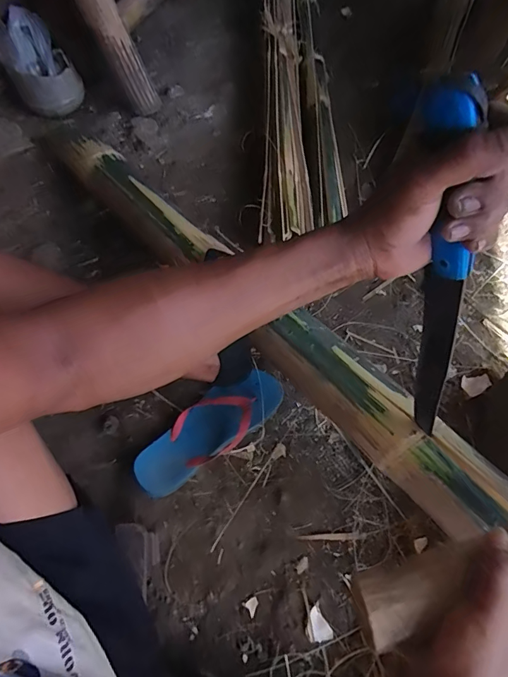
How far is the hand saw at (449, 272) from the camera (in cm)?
35.4
